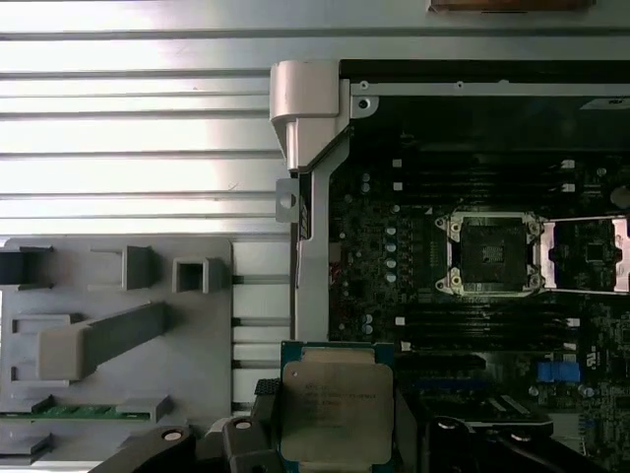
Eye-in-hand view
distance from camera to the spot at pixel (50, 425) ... 14.2 in
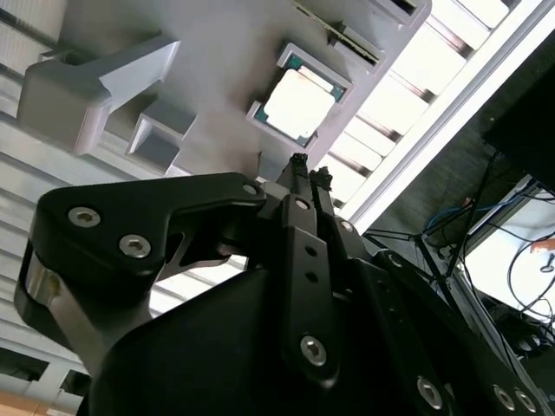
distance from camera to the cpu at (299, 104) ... 10.0 in
